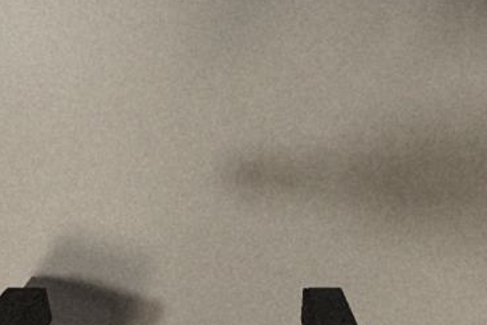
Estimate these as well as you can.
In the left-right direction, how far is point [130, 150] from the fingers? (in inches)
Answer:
left by 1.4
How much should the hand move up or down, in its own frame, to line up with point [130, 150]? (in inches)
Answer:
up by 0.3
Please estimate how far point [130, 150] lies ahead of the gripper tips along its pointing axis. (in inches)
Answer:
3.6
